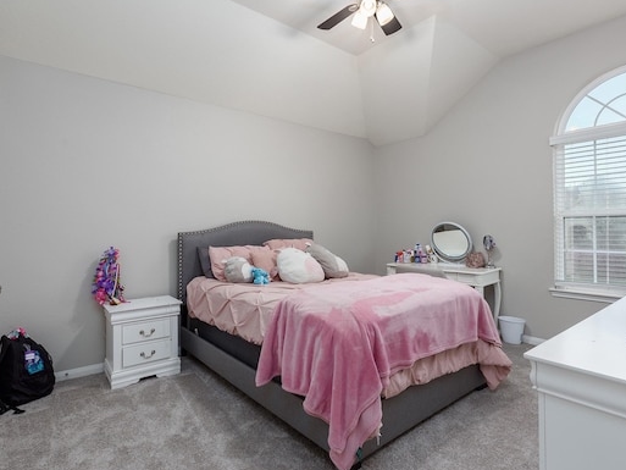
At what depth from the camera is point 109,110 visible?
10.1 ft

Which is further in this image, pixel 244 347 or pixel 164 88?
pixel 164 88

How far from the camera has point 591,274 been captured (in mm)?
3342

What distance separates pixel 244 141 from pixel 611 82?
11.9ft

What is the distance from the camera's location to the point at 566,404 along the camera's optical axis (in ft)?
3.11

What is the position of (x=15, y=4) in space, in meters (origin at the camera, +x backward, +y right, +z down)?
(-2.43, -2.12, -1.64)

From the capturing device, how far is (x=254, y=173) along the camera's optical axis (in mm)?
4039

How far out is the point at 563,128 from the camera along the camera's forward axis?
11.2ft

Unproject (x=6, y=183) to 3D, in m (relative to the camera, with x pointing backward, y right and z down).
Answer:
(-2.63, -2.34, -0.39)

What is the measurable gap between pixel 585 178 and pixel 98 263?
456cm

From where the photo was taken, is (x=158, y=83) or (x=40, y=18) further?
(x=158, y=83)

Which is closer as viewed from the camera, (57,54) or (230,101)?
(57,54)

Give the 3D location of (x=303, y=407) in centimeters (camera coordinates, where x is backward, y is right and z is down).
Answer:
(-182, -5, 90)

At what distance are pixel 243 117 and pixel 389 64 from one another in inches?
68.8

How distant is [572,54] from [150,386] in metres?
4.79

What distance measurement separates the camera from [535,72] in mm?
3542

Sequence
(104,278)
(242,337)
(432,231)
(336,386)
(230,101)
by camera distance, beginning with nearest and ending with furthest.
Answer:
(336,386) < (242,337) < (104,278) < (230,101) < (432,231)

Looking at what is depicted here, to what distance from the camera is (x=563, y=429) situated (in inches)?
37.7

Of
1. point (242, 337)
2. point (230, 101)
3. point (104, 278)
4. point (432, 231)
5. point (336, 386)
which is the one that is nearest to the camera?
point (336, 386)

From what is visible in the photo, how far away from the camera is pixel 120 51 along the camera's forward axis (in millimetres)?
2920

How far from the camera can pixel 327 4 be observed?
291 cm

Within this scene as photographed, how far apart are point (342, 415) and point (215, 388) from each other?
4.68ft

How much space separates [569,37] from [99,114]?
444 centimetres
